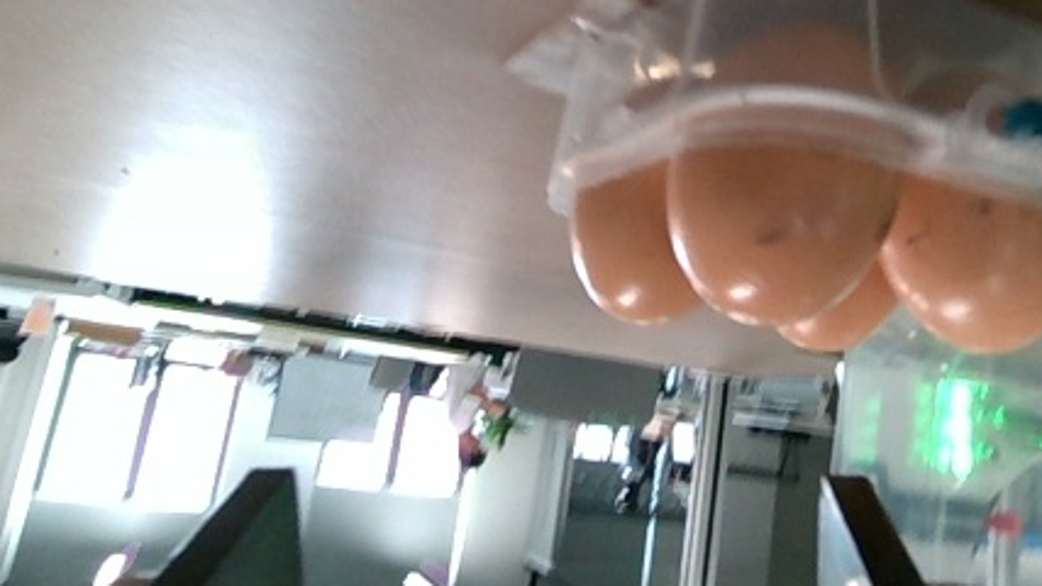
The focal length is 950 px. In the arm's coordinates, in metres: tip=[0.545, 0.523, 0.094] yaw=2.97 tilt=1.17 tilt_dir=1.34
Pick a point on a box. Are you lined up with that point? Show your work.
Box: at (650, 40)
Where the gripper would land if it went straight down: (620, 123)
Error right in the picture: about 0.003 m
Error up in the picture: about -0.001 m
Picture right, in the arm's axes = (cos(yaw), sin(yaw)) = (cos(2.97), sin(2.97)) = (-0.985, 0.171)
Picture up, in the arm's axes = (-sin(yaw), cos(yaw)) = (-0.171, -0.985)
Move = error right * picture right + error up * picture up = 0.003 * (-0.985, 0.171) + (-0.001) * (-0.171, -0.985) = (-0.003, 0.001) m
Target = tip + move = (0.545, 0.523) + (-0.003, 0.001) = (0.542, 0.524) m
Length of the move = sqrt((-0.003)^2 + 0.001^2) = 0.003 m
Lined up (within 0.02 m)? 0.003 < 0.02, so yes
